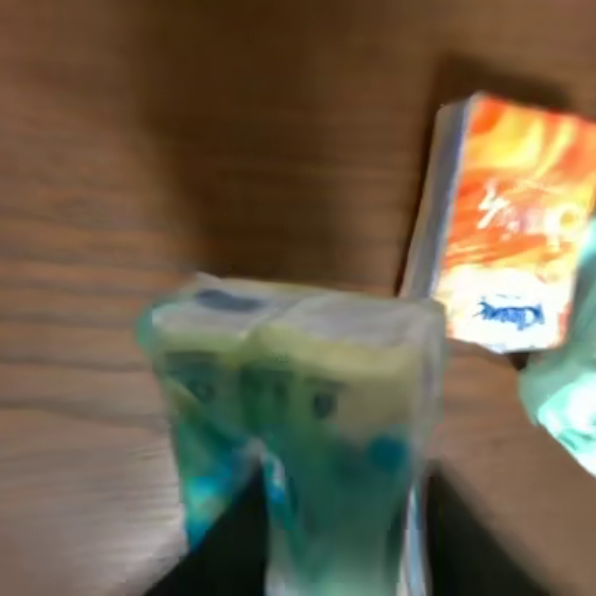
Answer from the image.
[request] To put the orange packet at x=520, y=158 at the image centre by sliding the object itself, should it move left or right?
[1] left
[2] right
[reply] 1
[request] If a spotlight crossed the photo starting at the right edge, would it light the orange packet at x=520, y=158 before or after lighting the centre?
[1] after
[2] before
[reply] 2
